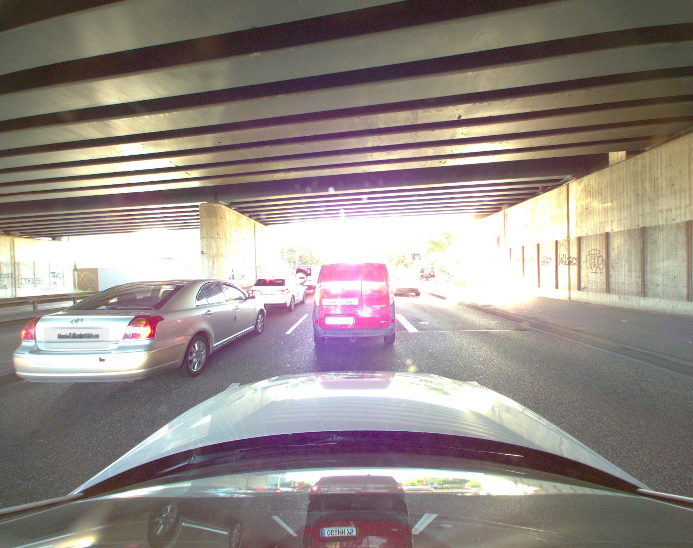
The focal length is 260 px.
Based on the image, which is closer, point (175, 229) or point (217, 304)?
point (217, 304)

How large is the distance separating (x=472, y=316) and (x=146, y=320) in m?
8.48

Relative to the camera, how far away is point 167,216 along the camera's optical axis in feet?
55.8

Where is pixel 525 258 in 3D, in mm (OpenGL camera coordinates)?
(8603, 698, -12809)

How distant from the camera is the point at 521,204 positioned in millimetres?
13036

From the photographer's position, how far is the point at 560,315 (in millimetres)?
7407

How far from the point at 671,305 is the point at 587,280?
2.57 meters

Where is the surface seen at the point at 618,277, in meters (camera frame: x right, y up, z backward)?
(8.58, -0.16, -8.34)

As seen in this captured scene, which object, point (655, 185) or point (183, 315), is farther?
point (655, 185)

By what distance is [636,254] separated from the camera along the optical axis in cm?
778

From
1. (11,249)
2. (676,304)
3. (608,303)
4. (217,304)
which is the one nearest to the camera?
(217,304)

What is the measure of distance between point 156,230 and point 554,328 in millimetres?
26834

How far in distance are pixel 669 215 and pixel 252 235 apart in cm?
1748

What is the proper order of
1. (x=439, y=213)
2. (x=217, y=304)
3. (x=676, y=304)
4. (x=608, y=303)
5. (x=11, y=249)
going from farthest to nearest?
(x=11, y=249) → (x=439, y=213) → (x=608, y=303) → (x=676, y=304) → (x=217, y=304)

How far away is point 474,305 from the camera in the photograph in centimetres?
1052

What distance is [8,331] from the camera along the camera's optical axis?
409cm

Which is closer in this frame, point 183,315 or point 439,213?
point 183,315

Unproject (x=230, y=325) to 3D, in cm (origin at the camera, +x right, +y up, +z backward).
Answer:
(-228, -99, -490)

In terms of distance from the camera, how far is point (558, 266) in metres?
10.8

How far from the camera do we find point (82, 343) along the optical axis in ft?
10.0

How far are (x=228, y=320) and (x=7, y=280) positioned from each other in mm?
27563

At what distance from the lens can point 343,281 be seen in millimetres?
5236

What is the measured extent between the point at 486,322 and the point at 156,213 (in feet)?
61.6
